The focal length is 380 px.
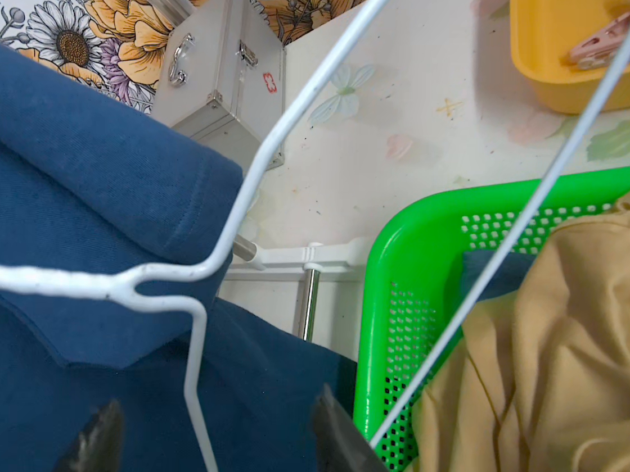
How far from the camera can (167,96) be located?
55.6 cm

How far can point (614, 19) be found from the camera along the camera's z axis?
1.409 feet

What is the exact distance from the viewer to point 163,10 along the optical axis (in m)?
0.67

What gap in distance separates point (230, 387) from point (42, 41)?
52.6 cm

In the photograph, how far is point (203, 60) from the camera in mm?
529

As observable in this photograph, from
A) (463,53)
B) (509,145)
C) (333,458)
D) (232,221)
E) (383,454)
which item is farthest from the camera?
(463,53)

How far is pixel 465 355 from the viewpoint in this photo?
307 millimetres

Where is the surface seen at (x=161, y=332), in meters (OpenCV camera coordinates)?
(-0.078, 0.046, 0.182)

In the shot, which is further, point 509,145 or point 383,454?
point 509,145

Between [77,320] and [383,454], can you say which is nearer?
[77,320]

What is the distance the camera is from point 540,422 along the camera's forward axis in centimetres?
25.7

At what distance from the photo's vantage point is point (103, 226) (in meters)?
0.15

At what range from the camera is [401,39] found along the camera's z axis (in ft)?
1.87

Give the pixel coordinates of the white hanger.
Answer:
(43, 280)

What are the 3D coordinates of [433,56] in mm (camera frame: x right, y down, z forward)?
(147, -221, 531)

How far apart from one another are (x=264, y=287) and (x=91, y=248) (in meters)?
0.39

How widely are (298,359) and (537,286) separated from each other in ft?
0.57

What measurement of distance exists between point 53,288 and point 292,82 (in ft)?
1.95
